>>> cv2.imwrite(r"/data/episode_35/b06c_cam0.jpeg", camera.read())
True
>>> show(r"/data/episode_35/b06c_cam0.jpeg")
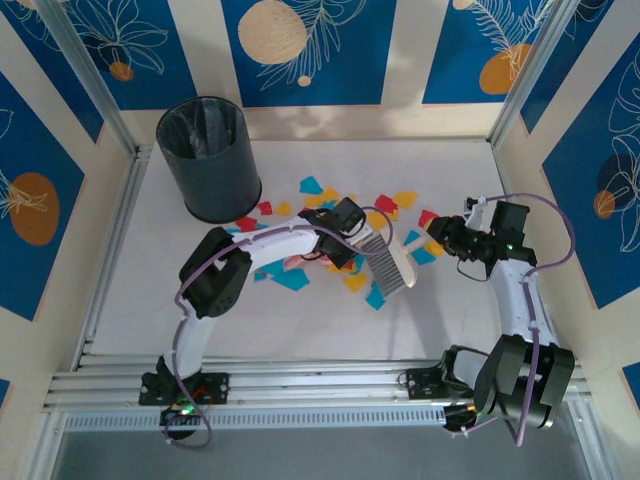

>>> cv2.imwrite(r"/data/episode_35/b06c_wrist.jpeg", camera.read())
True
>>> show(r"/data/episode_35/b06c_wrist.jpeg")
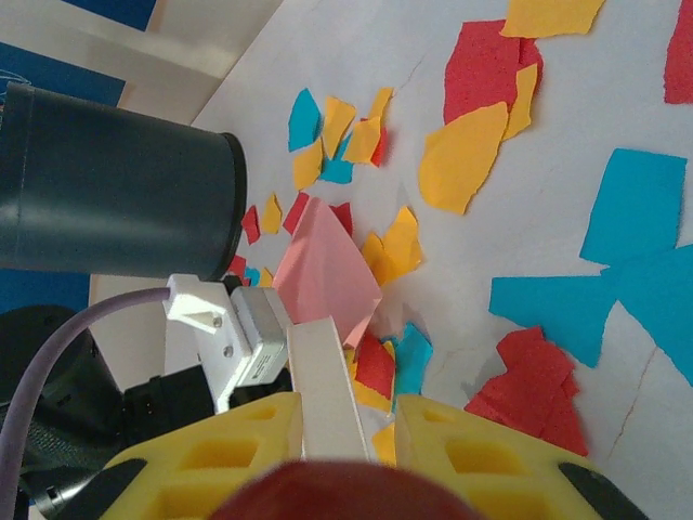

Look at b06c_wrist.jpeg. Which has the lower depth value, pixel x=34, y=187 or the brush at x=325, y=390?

The brush at x=325, y=390 is closest.

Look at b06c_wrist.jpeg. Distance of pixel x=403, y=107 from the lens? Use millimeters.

The depth is 337 millimeters.

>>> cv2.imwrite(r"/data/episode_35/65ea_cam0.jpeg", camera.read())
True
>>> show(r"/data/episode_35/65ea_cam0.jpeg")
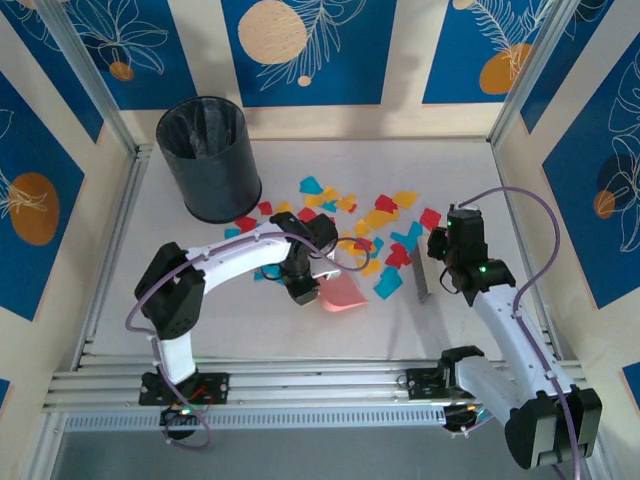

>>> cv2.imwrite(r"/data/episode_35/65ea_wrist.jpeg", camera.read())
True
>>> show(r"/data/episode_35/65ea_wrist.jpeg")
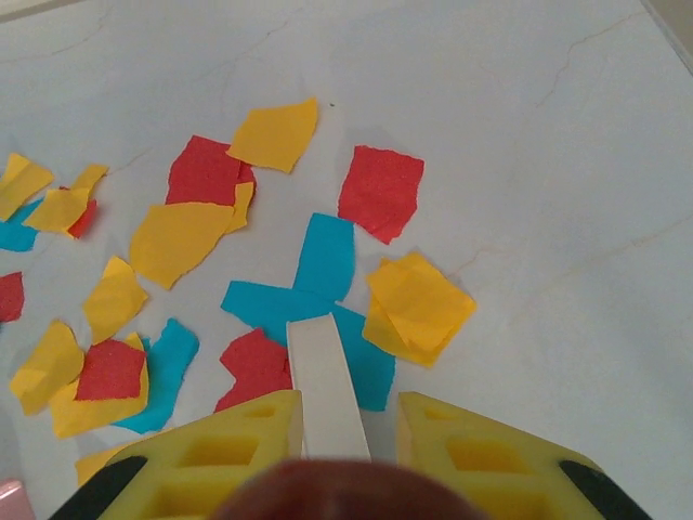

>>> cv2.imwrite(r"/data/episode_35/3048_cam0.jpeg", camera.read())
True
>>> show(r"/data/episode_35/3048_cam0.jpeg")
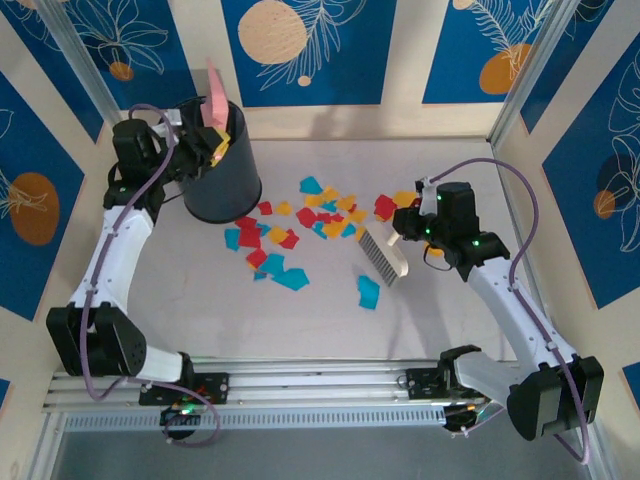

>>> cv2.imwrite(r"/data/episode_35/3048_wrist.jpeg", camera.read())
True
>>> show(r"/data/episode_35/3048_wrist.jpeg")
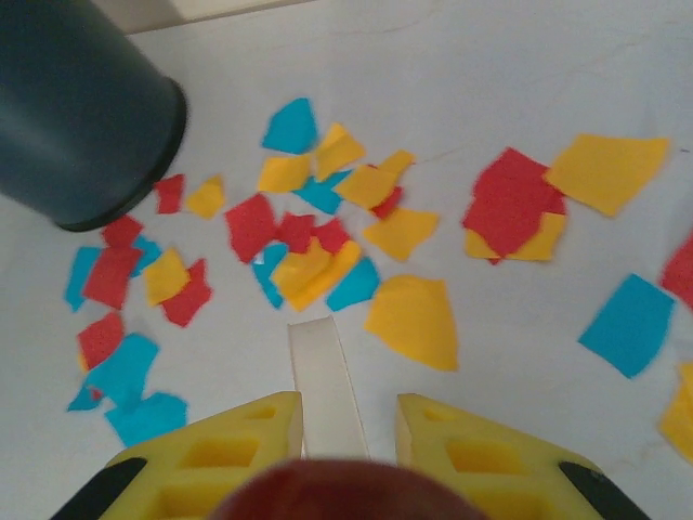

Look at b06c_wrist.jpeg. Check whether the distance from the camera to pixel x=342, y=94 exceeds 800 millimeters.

no

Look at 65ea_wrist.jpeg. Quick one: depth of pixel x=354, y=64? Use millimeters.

Depth: 350 millimeters.

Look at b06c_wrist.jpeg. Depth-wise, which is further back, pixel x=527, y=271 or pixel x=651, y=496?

Pixel x=527, y=271, it's more distant.

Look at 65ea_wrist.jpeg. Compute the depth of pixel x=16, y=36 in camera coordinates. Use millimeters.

Its depth is about 429 millimeters.

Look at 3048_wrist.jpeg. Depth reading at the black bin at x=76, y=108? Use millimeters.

Close to 393 millimeters.

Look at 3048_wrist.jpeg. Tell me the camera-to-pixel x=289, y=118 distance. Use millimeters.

Approximately 443 millimeters.

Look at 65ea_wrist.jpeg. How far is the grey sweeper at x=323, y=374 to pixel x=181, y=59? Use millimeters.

Around 342 millimeters.

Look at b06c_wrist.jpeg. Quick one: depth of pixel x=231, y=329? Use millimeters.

The depth is 214 millimeters.

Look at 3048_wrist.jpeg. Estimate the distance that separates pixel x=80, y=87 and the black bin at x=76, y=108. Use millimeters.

Roughly 20 millimeters.

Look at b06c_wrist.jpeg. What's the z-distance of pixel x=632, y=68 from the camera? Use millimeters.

Its depth is about 206 millimeters.

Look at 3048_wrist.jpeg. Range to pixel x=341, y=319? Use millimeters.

It's roughly 335 millimeters from the lens.

